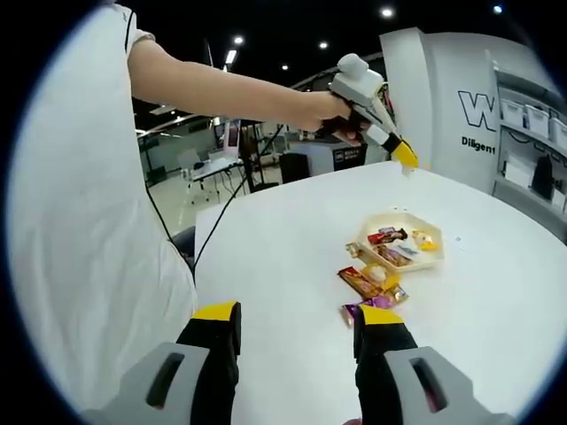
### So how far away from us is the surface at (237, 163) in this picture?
0.893 m

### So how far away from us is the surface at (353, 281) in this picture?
0.308 m

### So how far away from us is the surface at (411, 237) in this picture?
0.391 m

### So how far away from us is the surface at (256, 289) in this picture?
0.334 m

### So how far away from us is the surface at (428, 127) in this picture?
1.646 m

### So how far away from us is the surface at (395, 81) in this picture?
1.717 m

